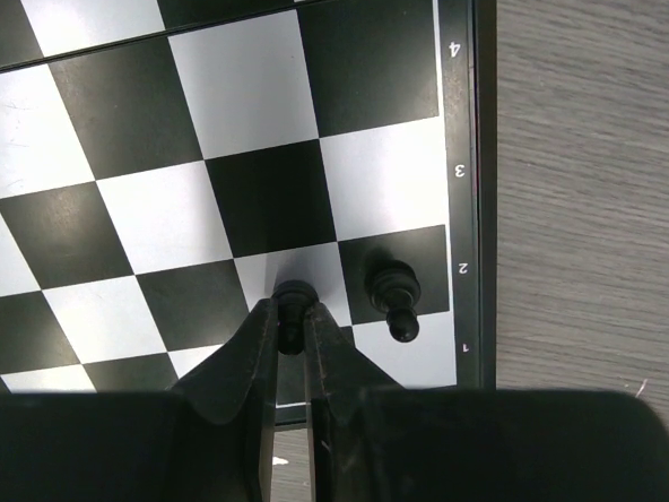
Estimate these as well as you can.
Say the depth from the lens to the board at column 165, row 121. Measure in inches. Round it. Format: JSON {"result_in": 5}
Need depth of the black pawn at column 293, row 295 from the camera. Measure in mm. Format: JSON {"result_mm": 147}
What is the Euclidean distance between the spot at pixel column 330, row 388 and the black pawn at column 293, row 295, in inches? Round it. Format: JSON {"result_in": 3}
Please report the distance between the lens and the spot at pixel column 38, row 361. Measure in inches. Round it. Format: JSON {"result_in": 6}
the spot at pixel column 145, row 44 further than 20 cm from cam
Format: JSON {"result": false}
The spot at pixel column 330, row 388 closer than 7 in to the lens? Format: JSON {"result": true}
